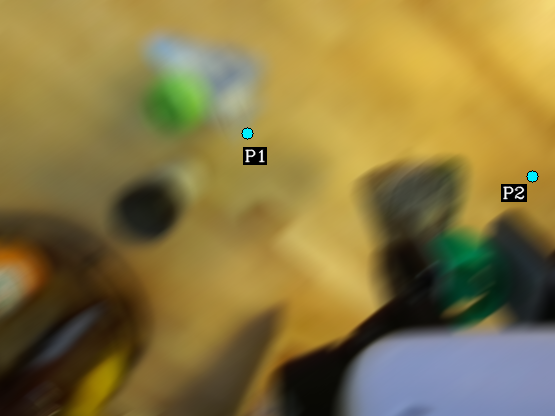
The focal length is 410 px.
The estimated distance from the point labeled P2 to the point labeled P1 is 0.267 meters.
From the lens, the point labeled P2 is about 0.369 meters away.
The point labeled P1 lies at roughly 0.374 meters from the camera.
